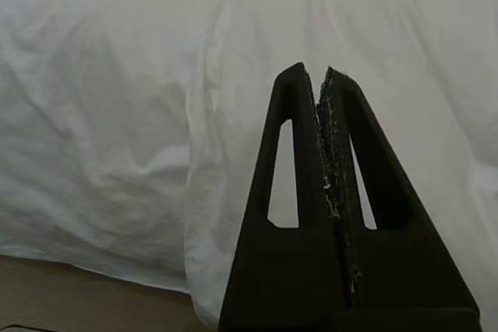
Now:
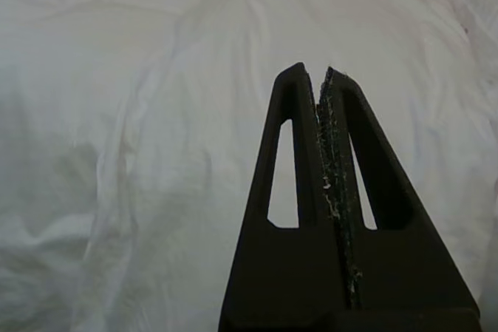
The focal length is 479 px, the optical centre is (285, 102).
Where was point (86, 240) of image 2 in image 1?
[186, 170]
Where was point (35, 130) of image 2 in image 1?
[127, 72]
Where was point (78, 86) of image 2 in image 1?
[158, 26]
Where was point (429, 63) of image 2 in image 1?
out of view
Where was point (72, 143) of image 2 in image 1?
[160, 83]
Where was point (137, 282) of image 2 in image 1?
[234, 205]
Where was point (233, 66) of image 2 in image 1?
out of view
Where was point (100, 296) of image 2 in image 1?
[205, 216]
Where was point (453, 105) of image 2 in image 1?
out of view
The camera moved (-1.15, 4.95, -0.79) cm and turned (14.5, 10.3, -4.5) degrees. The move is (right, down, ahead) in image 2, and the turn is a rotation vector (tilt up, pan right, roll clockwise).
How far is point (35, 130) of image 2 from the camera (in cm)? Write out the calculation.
Match in image 1: (127, 72)
Lens distortion: small
Without the rotation = (127, 72) rotated by (-14.5, -10.3, 4.5) degrees = (19, 180)
Shift in y = 180 − 130 = 50 px
Pixels from centre = 180 − 102 = 78 px
Depth = (focal length × move down − pixels from centre × move ahead) ÷ shift = (479 × 4.95 − 78 × (-0.79)) ÷ 50 = (2371.05 − (-61.62)) ÷ 50 = 2432.67 ÷ 50 = 48.7 cm
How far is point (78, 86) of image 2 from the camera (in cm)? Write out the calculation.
Match in image 1: (158, 26)
Lens distortion: small
Without the rotation = (158, 26) rotated by (-14.5, -10.3, 4.5) degrees = (64, 133)
Shift in y = 133 − 86 = 47 px
Pixels from centre = 133 − 102 = 31 px
Depth = (focal length × move down − pixels from centre × move ahead) ÷ shift = (479 × 4.95 − 31 × (-0.79)) ÷ 47 = (2371.05 − (-24.49)) ÷ 47 = 2395.54 ÷ 47 = 51.0 cm
